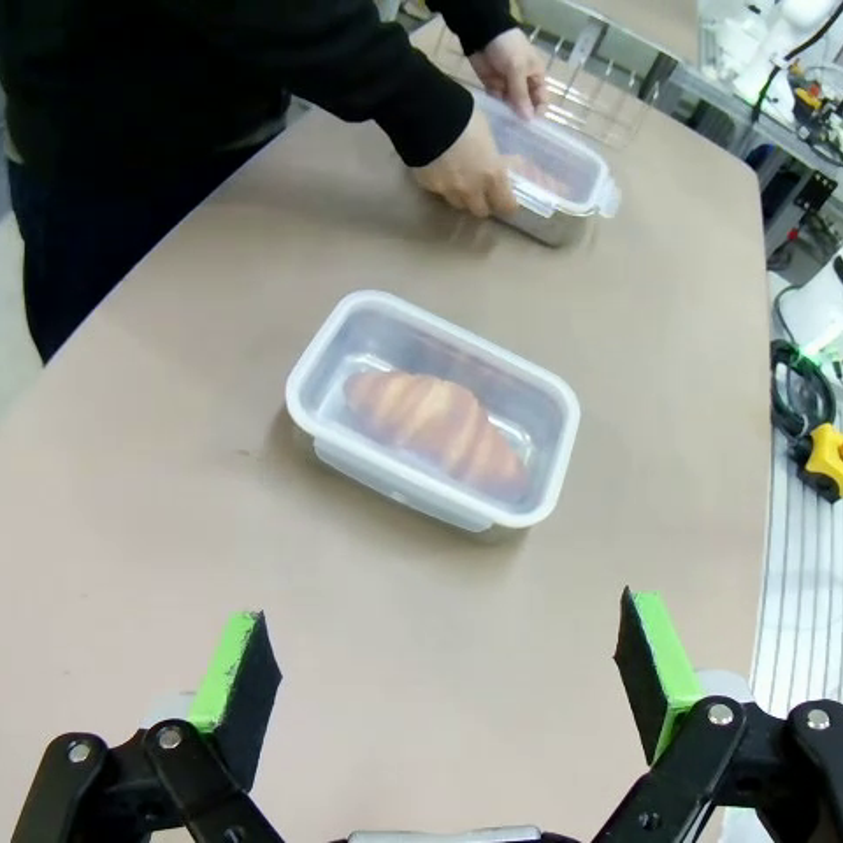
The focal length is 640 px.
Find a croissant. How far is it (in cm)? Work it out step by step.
Position in the image: (429, 417)
Endpoints: (349, 379), (520, 461)
Apparent size = sqrt((520 - 349)^2 + (461 - 379)^2) = 190 px
Real size: about 14.0 cm
Distance from the camera = focal length * real size / apparent size = 640 * 14.0 / 190 = 47.2 cm
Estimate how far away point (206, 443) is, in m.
0.428
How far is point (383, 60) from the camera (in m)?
0.447
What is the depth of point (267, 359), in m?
0.478
